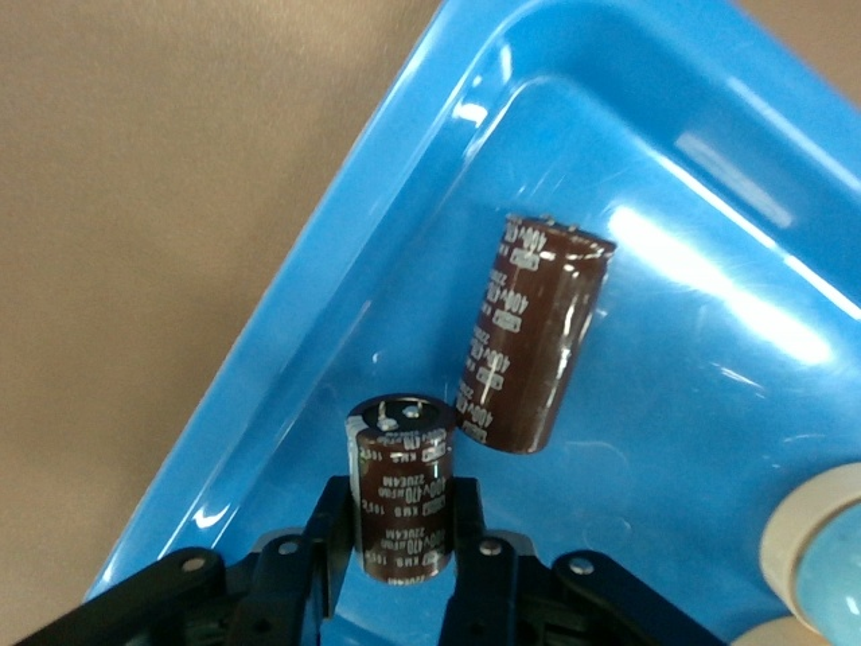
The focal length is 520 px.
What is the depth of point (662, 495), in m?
0.179
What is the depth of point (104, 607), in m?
0.096
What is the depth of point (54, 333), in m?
0.165
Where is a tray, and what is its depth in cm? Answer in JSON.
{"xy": [653, 121], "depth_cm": 14.0}
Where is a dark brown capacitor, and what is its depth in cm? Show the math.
Position in the image: (548, 272)
Edges: (478, 318), (576, 352)
Apparent size = √((576 − 478)² + (352 − 318)²) = 104 px
Actual size ≈ 2.7 cm
Distance from the camera = focal length × actual size / apparent size = 520 × 2.7 / 104 = 13.5 cm
